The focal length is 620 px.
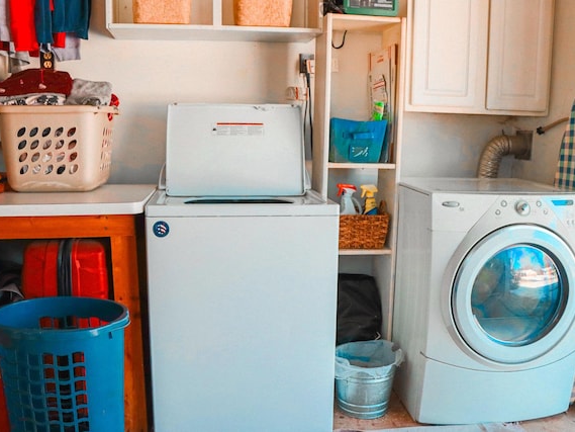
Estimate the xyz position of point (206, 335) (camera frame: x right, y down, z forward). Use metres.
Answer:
(-0.29, 0.42, 2.19)

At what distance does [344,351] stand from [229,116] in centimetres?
114

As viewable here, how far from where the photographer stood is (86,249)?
2129 mm

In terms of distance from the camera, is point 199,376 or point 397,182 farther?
point 397,182

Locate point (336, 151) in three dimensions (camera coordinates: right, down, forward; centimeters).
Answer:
(21, -28, 273)

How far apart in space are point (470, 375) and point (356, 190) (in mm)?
995

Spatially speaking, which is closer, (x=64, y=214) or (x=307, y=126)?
(x=64, y=214)

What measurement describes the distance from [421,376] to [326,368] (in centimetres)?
40

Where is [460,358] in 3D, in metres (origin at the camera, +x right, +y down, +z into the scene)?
(0.66, 0.54, 2.35)

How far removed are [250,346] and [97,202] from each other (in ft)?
2.39

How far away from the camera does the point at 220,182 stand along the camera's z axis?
261 cm

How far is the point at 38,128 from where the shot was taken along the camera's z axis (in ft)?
7.63

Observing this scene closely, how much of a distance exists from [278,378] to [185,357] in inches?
13.5

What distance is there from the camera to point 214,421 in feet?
7.40

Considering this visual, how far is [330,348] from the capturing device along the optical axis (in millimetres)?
2262

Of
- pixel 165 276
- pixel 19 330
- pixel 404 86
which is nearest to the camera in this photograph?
pixel 19 330

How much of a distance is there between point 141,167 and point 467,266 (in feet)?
4.93

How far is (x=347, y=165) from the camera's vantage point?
262 cm

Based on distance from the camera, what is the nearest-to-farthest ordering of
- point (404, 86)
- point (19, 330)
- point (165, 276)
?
point (19, 330)
point (165, 276)
point (404, 86)

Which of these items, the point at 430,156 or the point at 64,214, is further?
the point at 430,156

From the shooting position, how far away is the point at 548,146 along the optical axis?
2849 millimetres

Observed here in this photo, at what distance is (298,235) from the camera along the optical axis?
218 centimetres

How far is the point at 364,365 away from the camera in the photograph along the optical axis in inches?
108
